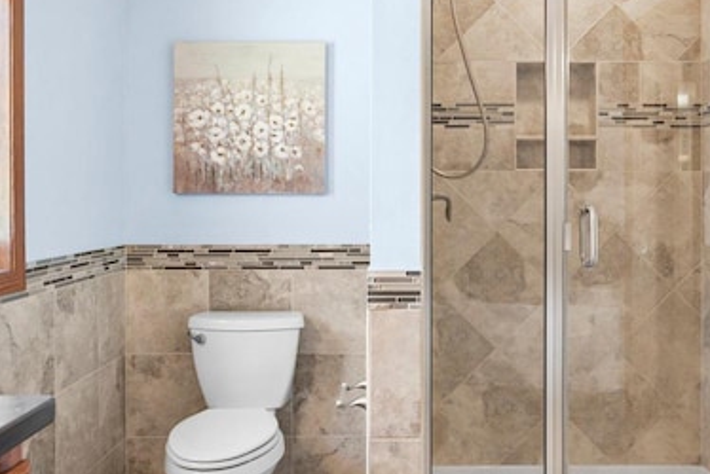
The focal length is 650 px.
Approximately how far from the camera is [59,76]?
2.15 m

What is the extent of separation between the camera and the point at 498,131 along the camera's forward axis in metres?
1.78

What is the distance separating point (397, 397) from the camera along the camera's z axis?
1679 millimetres

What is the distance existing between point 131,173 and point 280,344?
0.92 metres

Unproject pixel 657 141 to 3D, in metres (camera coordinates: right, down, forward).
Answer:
(0.85, -0.27, 1.74)

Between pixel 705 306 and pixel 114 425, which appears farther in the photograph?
pixel 114 425

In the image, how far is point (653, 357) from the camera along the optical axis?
5.99 feet

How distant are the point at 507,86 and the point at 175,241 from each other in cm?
151

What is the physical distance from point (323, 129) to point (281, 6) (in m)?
0.52

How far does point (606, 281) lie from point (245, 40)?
1662 mm

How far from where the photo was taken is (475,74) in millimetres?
1768

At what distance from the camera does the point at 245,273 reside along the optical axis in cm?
262

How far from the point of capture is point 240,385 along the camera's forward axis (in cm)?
243

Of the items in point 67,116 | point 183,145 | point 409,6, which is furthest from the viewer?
point 183,145

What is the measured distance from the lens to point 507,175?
1.79 metres

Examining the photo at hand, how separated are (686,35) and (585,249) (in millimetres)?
662

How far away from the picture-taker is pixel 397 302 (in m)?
1.67

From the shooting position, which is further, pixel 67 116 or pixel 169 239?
pixel 169 239

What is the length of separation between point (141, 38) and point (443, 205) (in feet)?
5.05

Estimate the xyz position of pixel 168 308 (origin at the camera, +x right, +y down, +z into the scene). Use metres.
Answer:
(-0.73, 0.27, 2.63)

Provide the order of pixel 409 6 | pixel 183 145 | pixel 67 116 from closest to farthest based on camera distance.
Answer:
1. pixel 409 6
2. pixel 67 116
3. pixel 183 145

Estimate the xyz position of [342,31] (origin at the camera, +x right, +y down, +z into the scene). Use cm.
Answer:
(-5, -83, 255)

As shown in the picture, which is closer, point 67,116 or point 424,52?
point 424,52
